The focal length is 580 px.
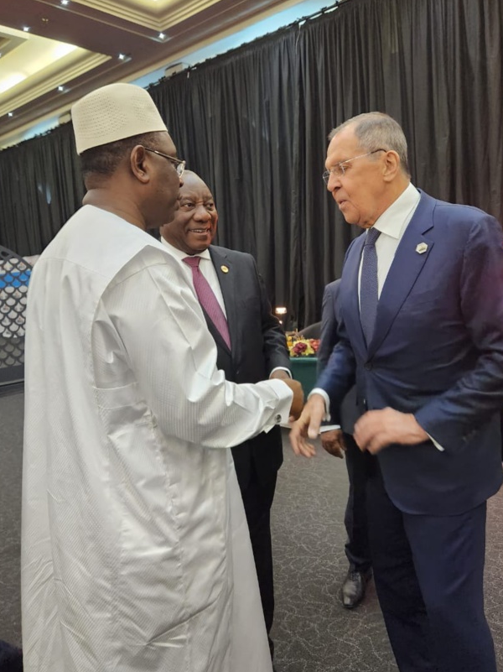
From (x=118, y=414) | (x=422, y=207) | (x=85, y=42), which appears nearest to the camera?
(x=118, y=414)

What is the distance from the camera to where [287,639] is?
1949 mm

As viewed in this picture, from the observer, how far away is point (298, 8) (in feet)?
21.1

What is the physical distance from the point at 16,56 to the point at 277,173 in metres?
4.43

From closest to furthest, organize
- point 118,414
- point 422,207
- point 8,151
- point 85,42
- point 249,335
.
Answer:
point 118,414
point 422,207
point 249,335
point 85,42
point 8,151

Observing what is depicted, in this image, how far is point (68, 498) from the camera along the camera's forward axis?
109 centimetres

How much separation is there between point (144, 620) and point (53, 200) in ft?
35.0

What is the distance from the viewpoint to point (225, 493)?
1197 millimetres

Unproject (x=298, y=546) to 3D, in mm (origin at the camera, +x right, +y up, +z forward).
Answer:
(207, -919, 2562)

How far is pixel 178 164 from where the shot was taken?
126 cm

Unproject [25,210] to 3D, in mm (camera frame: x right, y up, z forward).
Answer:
(-4483, 2482, 11494)

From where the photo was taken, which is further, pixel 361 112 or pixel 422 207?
pixel 361 112

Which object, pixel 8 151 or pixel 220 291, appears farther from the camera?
pixel 8 151

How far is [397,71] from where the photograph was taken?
5628 millimetres

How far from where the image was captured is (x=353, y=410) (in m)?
1.56

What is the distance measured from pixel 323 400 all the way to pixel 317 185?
541 centimetres

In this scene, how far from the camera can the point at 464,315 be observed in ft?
3.92

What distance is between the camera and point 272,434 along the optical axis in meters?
1.71

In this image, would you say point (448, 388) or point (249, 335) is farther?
point (249, 335)

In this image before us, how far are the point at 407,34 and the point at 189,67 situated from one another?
3.32m

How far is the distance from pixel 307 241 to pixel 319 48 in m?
2.09

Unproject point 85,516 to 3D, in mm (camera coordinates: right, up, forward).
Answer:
(-304, -329, 1073)

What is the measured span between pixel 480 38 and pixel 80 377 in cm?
536
